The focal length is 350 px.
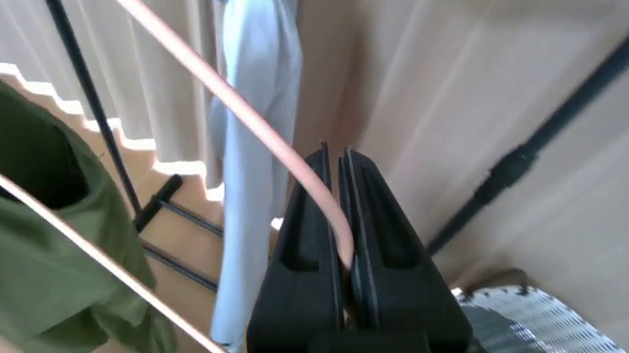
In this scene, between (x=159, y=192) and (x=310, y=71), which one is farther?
(x=159, y=192)

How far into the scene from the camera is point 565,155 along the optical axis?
0.629 metres

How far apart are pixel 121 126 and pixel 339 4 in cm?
87.4

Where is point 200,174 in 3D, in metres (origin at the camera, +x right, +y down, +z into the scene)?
(-0.399, -0.006, 1.215)

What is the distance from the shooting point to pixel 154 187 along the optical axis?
1176 millimetres

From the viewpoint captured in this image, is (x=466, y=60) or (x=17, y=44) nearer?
(x=466, y=60)

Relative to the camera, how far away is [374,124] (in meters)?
0.747

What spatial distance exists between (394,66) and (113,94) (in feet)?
2.698

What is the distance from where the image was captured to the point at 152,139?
1.201m

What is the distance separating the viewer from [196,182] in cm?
121.3

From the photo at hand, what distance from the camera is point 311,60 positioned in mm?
696

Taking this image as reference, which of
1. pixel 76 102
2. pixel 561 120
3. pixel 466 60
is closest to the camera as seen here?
pixel 561 120

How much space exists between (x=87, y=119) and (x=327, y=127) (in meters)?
0.913

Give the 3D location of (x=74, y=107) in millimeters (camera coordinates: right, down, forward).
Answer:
(-821, -236, 1169)

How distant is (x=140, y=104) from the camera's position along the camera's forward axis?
1.058 m

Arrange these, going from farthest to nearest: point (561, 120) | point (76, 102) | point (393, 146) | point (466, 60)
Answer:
point (76, 102) → point (393, 146) → point (466, 60) → point (561, 120)

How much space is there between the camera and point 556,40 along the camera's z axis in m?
0.495

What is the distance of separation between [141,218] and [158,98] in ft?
1.279

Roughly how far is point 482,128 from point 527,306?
0.371 metres

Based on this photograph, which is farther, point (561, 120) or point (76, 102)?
point (76, 102)

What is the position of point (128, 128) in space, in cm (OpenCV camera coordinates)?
(-61.7, -15.9, 114.5)

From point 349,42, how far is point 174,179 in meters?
0.813

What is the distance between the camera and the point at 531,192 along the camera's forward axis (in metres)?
0.717
